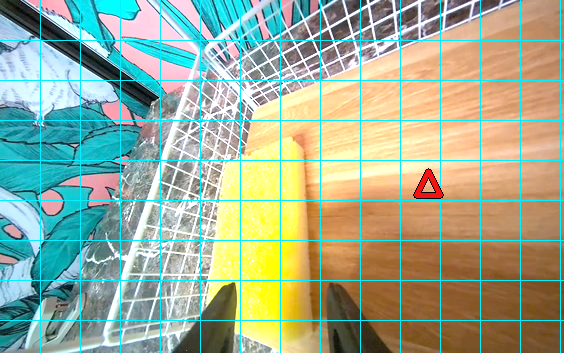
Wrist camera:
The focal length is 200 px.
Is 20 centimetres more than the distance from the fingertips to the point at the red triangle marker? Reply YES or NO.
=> YES
